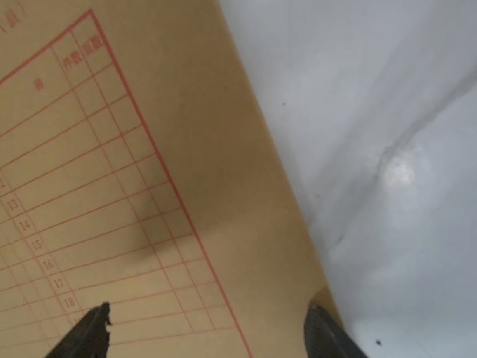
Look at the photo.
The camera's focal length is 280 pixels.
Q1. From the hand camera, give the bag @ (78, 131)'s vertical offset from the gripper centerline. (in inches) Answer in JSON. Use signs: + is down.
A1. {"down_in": -2.0}

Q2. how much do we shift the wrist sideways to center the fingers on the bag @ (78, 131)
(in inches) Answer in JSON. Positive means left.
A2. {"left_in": 1.9}

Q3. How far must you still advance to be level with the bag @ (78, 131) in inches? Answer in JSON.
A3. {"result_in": 1.4}

